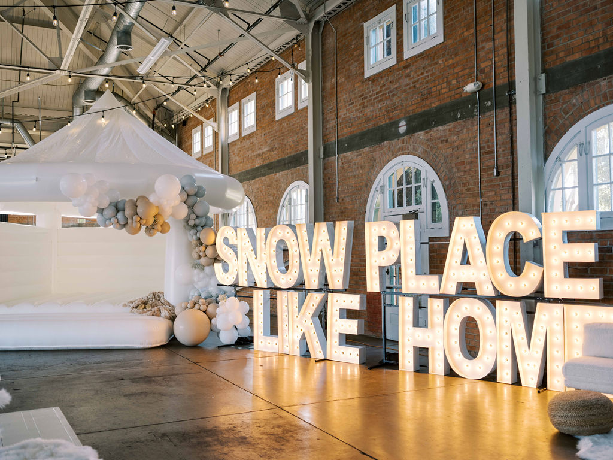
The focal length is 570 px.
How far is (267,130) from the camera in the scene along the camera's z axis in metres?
11.9

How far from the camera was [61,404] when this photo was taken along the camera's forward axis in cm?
458

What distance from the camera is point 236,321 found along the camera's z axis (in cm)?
720

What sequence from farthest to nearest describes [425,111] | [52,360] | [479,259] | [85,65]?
[85,65] > [425,111] > [52,360] > [479,259]

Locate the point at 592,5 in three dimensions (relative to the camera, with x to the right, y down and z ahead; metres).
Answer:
(2.85, -2.24, 5.63)

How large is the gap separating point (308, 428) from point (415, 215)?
4.42 meters

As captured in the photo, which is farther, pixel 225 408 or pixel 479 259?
pixel 479 259

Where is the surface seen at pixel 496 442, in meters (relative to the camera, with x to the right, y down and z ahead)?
(1.20, 1.35, 3.58)

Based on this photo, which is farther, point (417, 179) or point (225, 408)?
point (417, 179)

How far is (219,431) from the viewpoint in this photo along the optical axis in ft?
12.8

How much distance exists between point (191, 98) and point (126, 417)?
12680 mm

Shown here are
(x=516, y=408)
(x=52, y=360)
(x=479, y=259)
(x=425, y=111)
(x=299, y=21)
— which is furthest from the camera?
(x=299, y=21)

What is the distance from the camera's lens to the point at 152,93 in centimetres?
1625

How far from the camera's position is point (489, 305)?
530cm

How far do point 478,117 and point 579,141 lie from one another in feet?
4.38

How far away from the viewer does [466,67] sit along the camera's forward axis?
701cm

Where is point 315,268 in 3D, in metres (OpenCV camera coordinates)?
(0.11, 0.45, 6.61)

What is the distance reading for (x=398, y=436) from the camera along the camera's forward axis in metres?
3.75

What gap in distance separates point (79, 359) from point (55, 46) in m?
10.4

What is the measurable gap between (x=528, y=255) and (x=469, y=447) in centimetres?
305

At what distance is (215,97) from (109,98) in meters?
5.90

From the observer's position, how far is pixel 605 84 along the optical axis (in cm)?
551

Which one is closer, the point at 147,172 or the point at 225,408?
the point at 225,408
